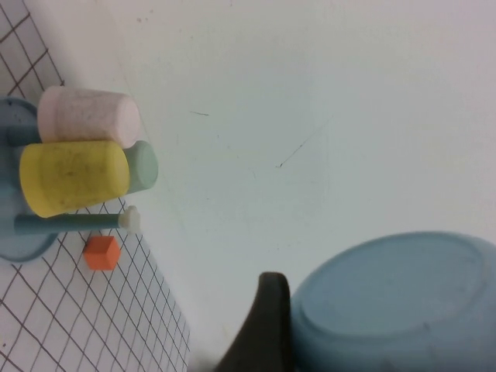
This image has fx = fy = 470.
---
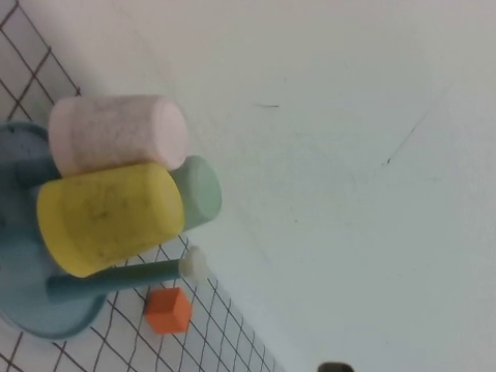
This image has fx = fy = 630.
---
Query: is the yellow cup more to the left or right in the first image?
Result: Left.
